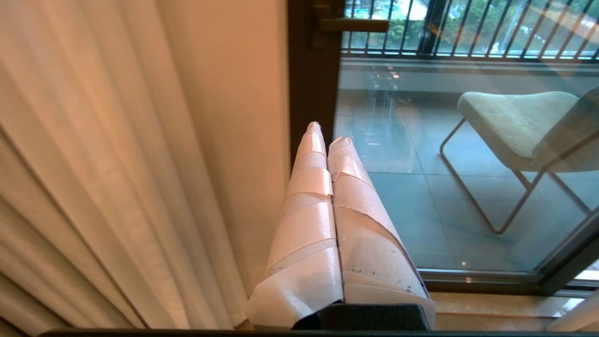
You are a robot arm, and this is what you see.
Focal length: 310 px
> If you stretched a string from the spot at <113, 269> straight to the beige curtains at pixel <116, 164>, how long would it be? Say it as you would aloud.
twenty-nine centimetres
> If you stretched a string from the spot at <85, 218> straight to the spot at <237, 146>, how long would it be? Say it as you would aloud.
thirty-one centimetres
> If you stretched a string from the spot at <546, 218> straight to the spot at <423, 135>, how long would it be? Say it as you would aloud.
fifty-nine centimetres
> If you stretched a string from the spot at <383, 48> straight to the spot at <448, 104>, how long would it be? Say it as you would aloud.
twenty-three centimetres
> At what distance from the camera does the beige curtains at pixel <116, 164> appear? Say it as you would aloud.
forty-eight centimetres
> Compared with the spot at <546, 218>, is the spot at <237, 146> farther from the camera?
no
